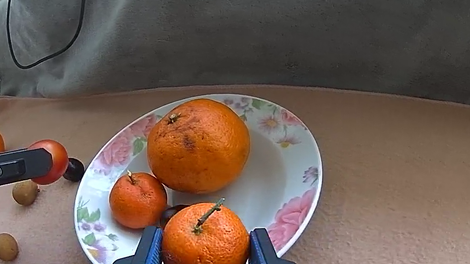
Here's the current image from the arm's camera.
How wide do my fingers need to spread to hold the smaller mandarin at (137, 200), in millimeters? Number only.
41

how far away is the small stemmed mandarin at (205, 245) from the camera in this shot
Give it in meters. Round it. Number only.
0.11

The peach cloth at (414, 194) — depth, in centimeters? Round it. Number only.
17

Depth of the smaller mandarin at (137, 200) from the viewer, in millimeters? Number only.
189

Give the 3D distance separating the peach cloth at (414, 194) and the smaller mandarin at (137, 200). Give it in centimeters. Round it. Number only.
19

